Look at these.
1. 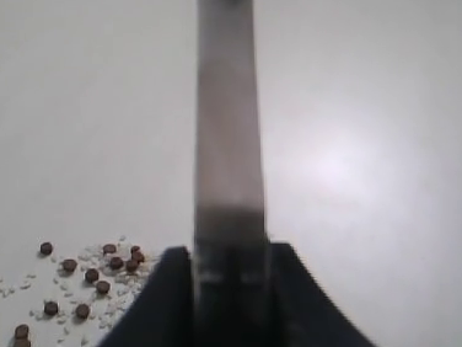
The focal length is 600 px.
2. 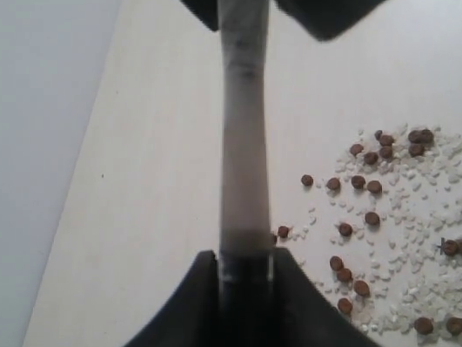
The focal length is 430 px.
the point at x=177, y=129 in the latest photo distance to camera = 15 in
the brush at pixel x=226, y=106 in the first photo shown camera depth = 4 in
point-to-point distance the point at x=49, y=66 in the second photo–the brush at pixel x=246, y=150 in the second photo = 18 in
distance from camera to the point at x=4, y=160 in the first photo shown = 17 in
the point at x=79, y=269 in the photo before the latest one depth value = 14 in
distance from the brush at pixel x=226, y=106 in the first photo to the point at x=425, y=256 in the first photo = 13 in
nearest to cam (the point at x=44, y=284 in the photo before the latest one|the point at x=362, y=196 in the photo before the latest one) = the point at x=44, y=284 in the photo before the latest one
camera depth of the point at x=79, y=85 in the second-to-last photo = 20 in
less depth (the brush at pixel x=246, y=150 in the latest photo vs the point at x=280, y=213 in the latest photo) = the brush at pixel x=246, y=150 in the latest photo
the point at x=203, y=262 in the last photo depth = 4 in
